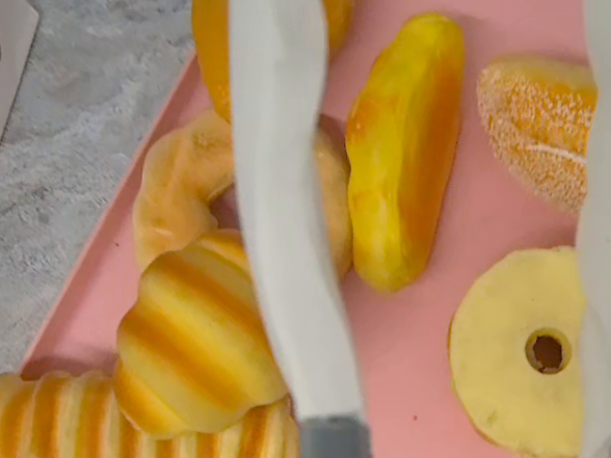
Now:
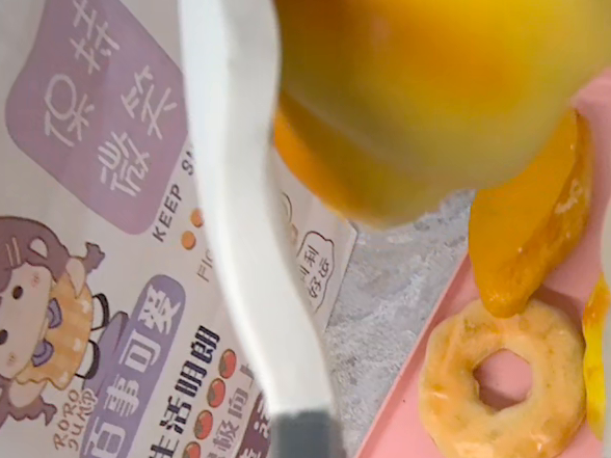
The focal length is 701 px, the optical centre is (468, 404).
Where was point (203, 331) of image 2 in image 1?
out of view
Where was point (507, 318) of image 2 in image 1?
hidden
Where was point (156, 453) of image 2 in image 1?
out of view
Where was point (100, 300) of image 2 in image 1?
out of view
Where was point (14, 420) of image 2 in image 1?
out of view
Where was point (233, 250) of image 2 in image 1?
moved
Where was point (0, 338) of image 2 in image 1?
out of view
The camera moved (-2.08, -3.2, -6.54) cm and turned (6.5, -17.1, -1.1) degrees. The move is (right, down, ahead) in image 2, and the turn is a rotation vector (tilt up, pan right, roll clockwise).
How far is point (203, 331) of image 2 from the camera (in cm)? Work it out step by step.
Match in image 1: out of view, so can't triangulate
Estimated depth ~ 36.5 cm
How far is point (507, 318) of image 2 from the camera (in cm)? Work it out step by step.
Match in image 1: hidden, so can't triangulate
Estimated depth ~ 41.4 cm
